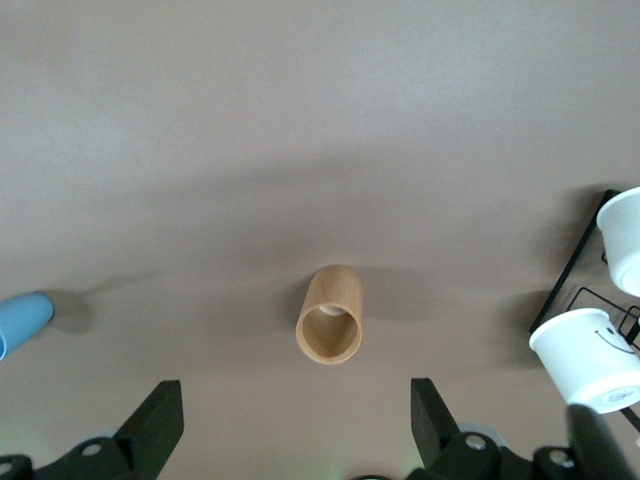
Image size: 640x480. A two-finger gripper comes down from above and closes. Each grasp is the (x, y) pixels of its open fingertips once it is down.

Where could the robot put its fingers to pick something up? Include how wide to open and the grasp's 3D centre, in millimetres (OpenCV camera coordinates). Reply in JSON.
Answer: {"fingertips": [[295, 316], [366, 328]], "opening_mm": 90, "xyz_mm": [10, 100, 482]}

